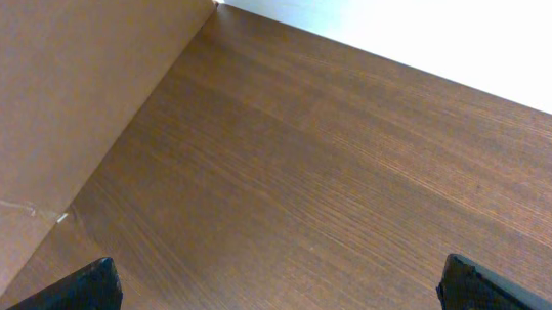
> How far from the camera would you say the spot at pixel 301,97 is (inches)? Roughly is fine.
19 inches.
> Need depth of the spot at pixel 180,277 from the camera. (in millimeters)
423 millimeters.
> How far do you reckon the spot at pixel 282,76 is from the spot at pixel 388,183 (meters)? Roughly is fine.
0.22 meters.
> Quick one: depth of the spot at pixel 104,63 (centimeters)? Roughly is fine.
46 centimeters.
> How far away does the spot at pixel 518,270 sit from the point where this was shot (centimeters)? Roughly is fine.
34 centimeters.
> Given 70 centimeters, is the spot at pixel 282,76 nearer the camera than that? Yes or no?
Yes.
